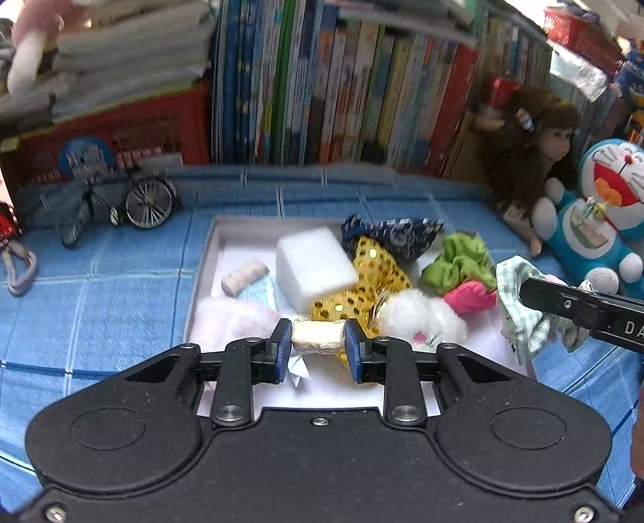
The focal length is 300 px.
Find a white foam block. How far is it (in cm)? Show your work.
Pixel: (314, 267)
Edge pixels: (279, 285), (341, 246)
Size in the image = √((341 - 279)² + (285 - 246)²) = 73 px
Physical size ≈ 6.2 cm
Depth = focal length × physical size / size in the image = 300 × 6.2 / 73 = 25.5 cm
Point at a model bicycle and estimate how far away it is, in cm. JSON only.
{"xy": [146, 206], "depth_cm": 32.4}
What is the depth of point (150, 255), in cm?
29.0
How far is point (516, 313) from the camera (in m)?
0.16
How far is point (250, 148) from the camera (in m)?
0.39
